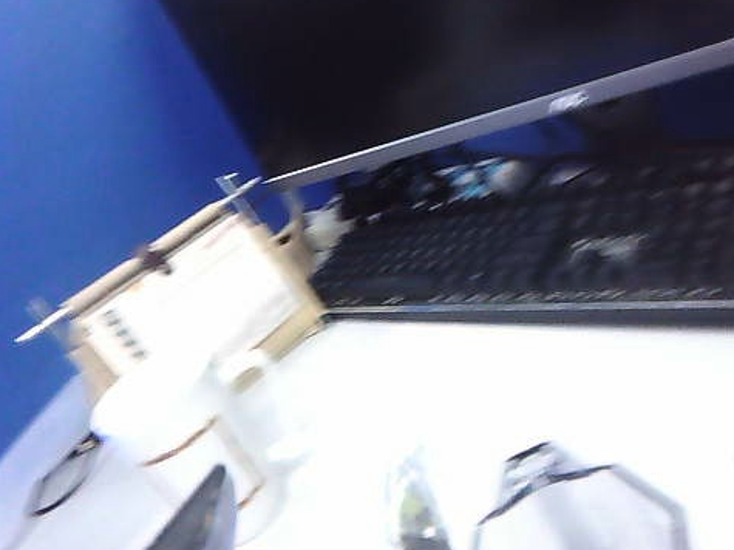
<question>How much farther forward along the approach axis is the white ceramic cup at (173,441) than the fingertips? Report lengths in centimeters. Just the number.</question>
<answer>23.2</answer>
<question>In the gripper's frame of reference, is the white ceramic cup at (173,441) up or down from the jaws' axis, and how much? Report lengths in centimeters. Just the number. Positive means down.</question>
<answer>27.8</answer>
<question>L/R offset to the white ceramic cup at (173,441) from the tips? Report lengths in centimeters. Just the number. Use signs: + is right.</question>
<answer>-12.2</answer>
